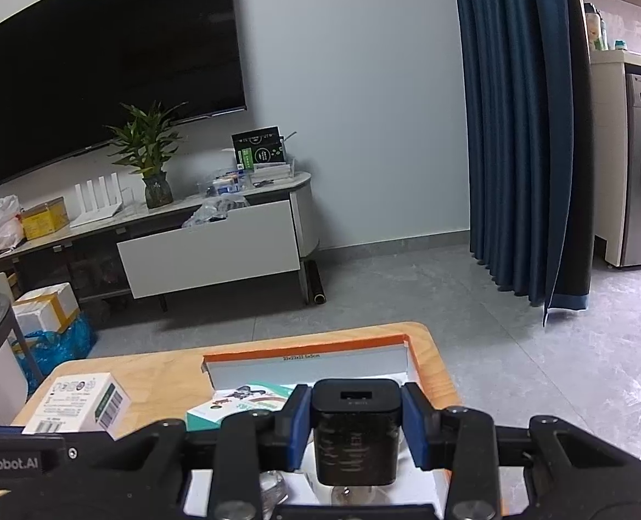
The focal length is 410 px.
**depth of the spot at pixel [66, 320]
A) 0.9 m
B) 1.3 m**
B

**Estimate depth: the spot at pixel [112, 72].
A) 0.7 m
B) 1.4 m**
B

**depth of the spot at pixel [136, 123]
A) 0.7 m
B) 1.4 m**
B

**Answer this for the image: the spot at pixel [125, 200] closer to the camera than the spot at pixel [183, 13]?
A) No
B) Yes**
A

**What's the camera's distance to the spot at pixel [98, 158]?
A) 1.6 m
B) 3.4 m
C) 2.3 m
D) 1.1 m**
A

